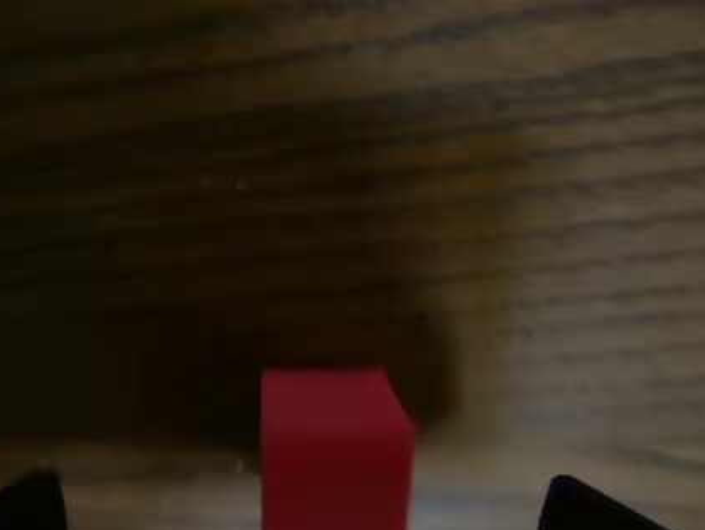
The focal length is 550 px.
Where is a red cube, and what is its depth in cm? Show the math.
Pixel: (334, 459)
Endpoints: (262, 465), (412, 465)
Apparent size = 412 - 262 = 150 px
True size ≈ 2.5 cm
Distance = focal length · true size / apparent size = 550 · 2.5 / 150 = 9.2 cm
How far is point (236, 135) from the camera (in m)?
0.10
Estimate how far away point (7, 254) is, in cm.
10.8
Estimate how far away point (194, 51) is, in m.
0.10
